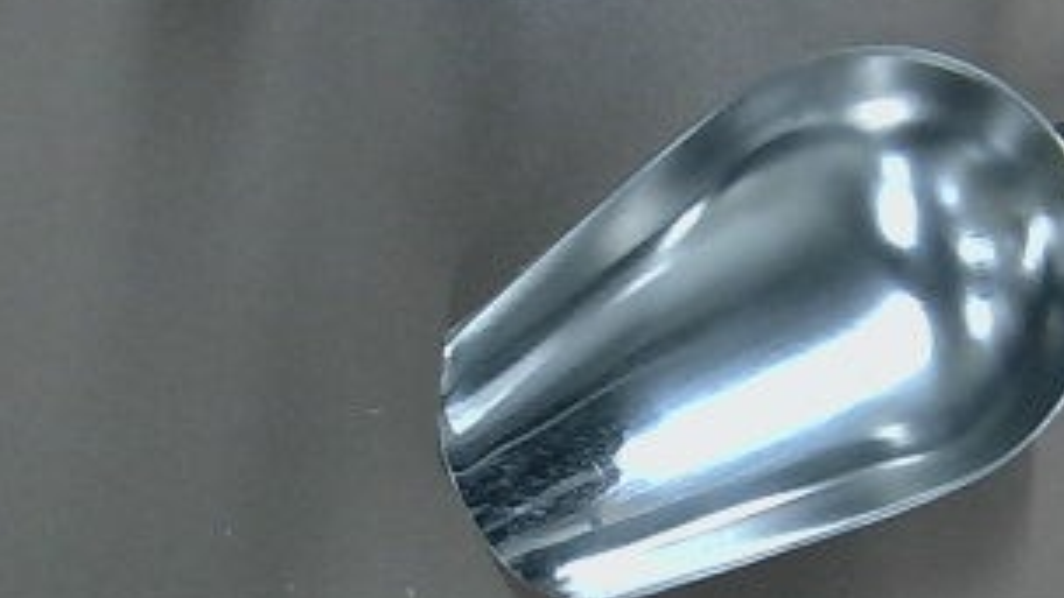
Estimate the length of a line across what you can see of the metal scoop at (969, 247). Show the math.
Physical size ≈ 8.6 cm
Opposite edges: (901, 52), (1036, 435)
Size in pixels = √((1036 − 901)² + (435 − 52)²) = 406 px
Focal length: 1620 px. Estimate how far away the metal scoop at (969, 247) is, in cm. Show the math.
Distance = focal length × physical size ÷ size in pixels = 1620 × 8.6 ÷ 406 = 34.3 cm
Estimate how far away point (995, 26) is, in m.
0.39
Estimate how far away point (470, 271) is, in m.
0.38
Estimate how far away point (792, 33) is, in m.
0.39
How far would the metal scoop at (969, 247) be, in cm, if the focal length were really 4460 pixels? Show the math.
Distance = focal length × physical size ÷ size in pixels = 4460 × 8.6 ÷ 406 = 94.5 cm
